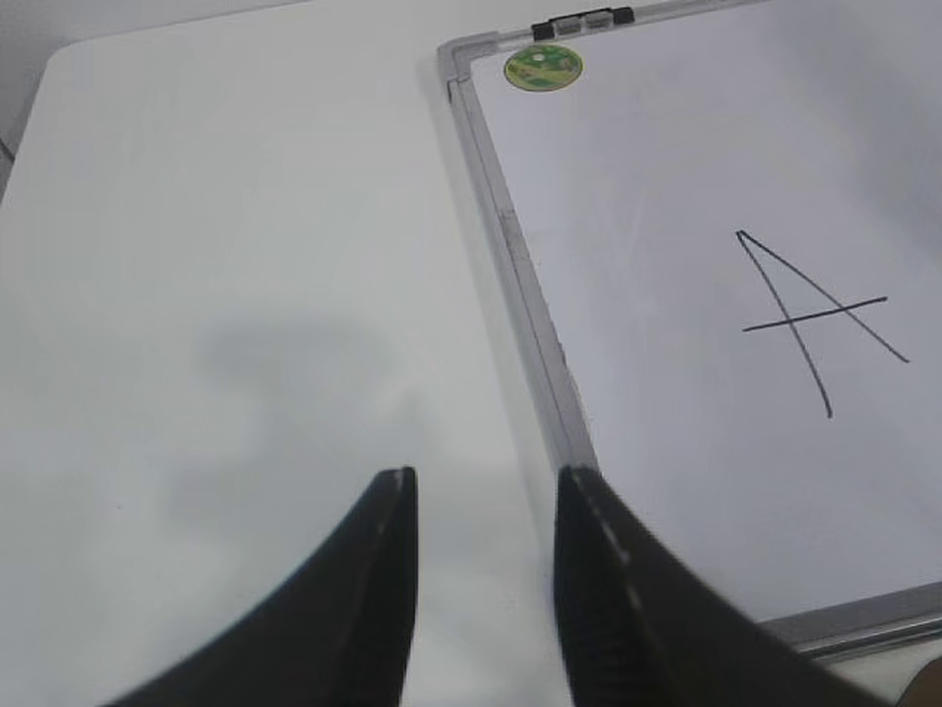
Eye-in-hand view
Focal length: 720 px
Projected onto the approach axis, the distance from the fingertips to the board at (x=717, y=206) comes to 34.4 cm.
From the hand's current position, the board at (x=717, y=206) is to the right.
